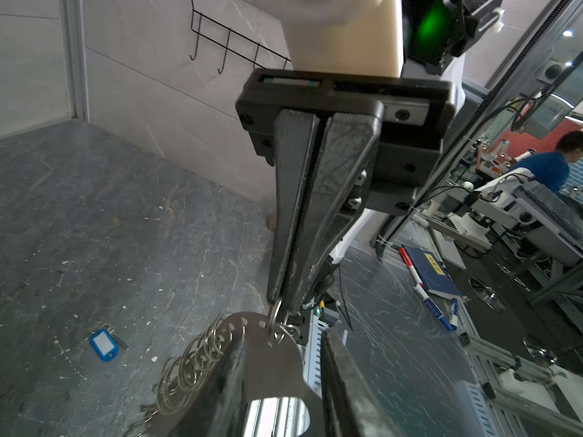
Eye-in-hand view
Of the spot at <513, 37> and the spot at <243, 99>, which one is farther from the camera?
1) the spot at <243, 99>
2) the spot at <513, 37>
2
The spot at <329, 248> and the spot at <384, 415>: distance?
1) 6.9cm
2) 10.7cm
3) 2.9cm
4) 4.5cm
1
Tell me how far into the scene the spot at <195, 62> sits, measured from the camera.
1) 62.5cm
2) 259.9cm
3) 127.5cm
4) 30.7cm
1
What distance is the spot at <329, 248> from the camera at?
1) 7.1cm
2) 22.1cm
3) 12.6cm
3
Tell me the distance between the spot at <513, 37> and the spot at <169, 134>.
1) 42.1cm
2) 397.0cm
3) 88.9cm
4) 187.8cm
3
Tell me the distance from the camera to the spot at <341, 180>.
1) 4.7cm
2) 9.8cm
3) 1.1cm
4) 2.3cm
2
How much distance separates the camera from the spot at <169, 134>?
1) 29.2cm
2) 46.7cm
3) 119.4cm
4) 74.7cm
4
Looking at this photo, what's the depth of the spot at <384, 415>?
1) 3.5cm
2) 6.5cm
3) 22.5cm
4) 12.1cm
2
